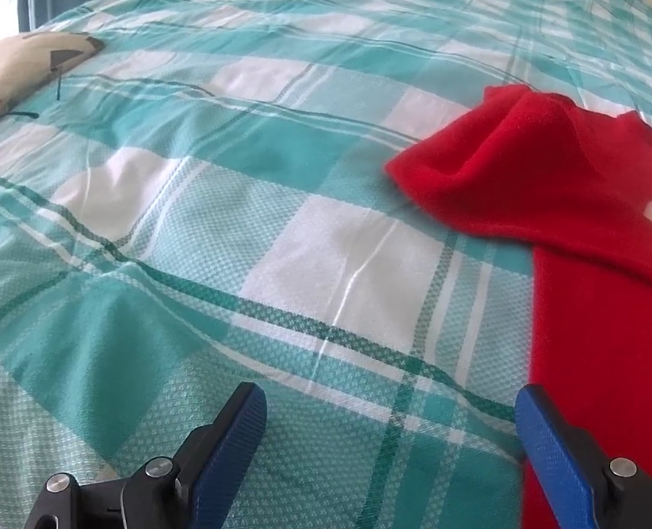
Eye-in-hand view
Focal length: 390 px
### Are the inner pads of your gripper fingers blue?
Yes, they're blue.

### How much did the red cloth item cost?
I can't tell from the photo.

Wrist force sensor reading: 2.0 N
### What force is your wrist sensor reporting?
My wrist sensor is reporting 2.0 N.

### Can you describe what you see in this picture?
My two gripper fingers are above a rumpled checked fabric in teal and white, with a soft red cloth item on the right and part of a beige object at the upper left.

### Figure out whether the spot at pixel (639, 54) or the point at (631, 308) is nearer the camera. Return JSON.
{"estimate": "point at (631, 308)"}

